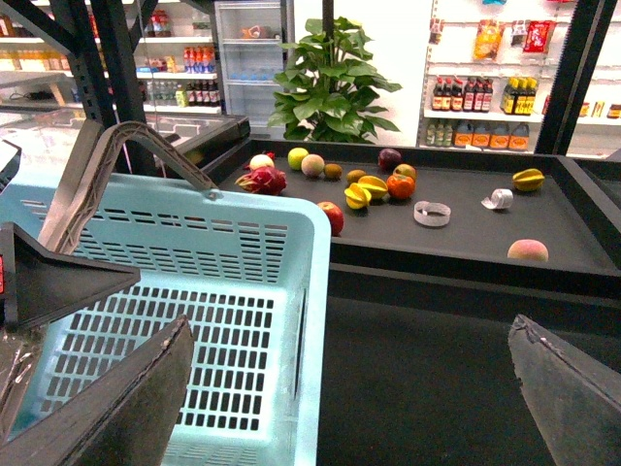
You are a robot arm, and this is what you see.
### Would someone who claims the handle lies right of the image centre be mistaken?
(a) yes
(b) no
a

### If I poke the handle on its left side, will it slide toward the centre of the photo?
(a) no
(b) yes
b

